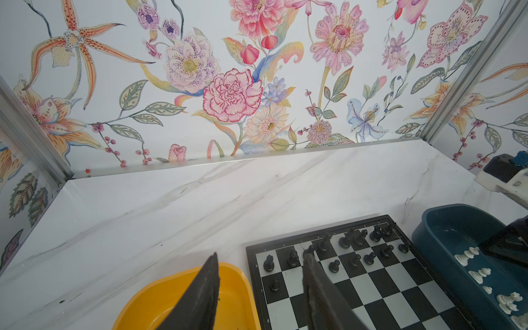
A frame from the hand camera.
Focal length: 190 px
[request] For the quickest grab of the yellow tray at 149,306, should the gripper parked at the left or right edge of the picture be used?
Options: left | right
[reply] left
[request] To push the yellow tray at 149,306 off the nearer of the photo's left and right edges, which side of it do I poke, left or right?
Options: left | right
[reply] right
